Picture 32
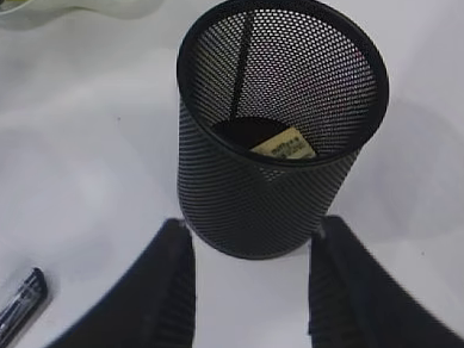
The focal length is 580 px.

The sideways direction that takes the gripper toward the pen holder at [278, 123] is right.
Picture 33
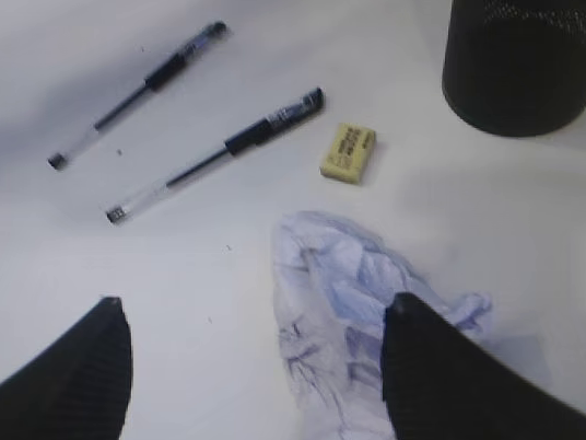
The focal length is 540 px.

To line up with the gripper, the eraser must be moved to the left in this image.
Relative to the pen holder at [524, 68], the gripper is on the left.
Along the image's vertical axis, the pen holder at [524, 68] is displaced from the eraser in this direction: up.
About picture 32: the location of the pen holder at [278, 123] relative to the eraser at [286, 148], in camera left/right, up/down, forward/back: 0.4 centimetres to the left, 1.3 centimetres up and 1.7 centimetres forward
